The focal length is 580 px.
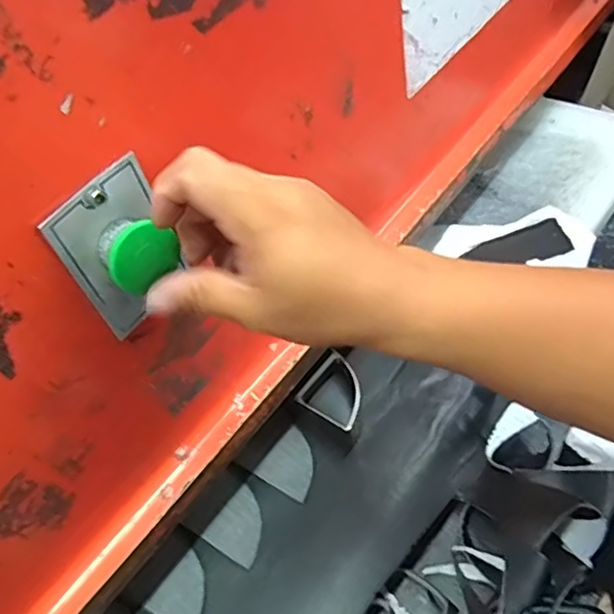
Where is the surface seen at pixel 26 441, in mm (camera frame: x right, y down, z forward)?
(-152, 73, 318)

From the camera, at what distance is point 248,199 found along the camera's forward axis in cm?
25.5

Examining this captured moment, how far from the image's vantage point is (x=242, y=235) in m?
0.258

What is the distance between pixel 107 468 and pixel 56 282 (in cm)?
14.1

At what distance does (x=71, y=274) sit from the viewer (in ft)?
0.972

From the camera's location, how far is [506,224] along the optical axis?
0.603 metres

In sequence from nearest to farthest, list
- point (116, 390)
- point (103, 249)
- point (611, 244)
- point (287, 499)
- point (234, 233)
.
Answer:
1. point (234, 233)
2. point (103, 249)
3. point (116, 390)
4. point (287, 499)
5. point (611, 244)

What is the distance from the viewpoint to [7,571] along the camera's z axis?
340mm

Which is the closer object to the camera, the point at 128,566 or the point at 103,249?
the point at 103,249

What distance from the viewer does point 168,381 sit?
0.394 m

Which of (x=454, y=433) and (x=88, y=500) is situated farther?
(x=454, y=433)

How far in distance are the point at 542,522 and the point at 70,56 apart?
1.278 feet

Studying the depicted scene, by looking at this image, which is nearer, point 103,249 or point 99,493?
point 103,249

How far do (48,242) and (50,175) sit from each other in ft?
0.102

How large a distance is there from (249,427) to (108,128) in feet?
0.803

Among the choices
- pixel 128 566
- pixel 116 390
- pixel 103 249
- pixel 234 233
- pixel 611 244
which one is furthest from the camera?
pixel 611 244

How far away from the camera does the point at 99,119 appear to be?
278 millimetres

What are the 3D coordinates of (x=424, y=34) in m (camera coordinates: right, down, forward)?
(0.093, -0.215, 0.465)

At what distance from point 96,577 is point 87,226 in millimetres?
236

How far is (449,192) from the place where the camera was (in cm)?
56.8

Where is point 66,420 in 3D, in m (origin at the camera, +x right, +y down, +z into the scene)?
(-0.136, 0.064, 0.333)

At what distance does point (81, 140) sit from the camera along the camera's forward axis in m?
0.275

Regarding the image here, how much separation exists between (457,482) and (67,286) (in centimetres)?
32.6
